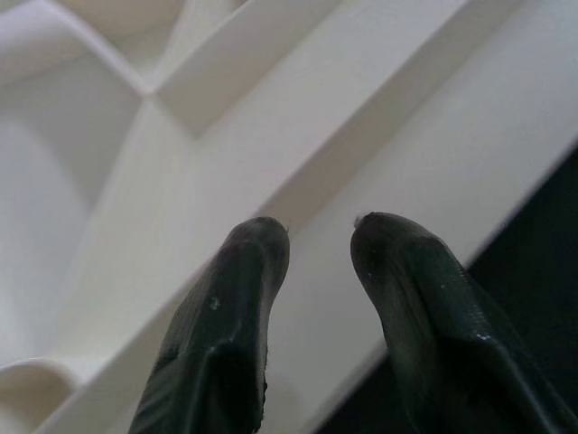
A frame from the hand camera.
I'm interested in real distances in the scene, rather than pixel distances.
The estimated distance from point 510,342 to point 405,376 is 21 mm.
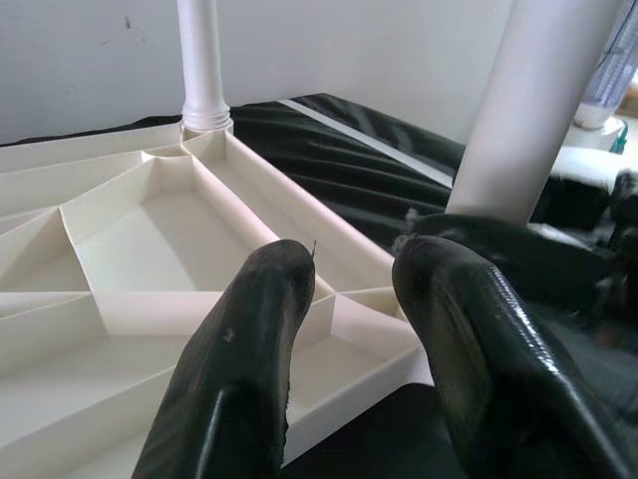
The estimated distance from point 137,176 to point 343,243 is 172 mm.
